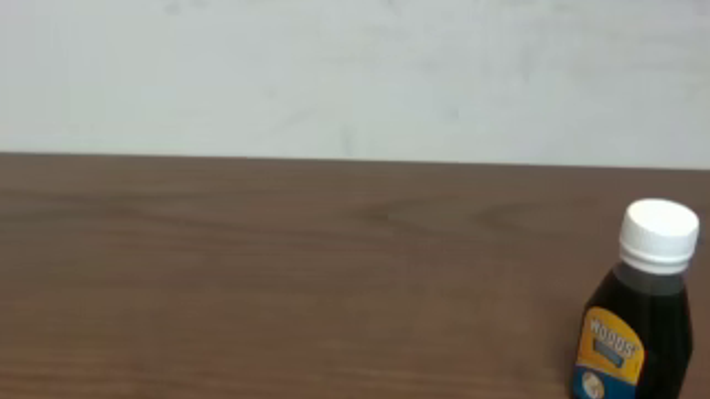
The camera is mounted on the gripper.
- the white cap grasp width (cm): 3
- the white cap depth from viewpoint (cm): 29
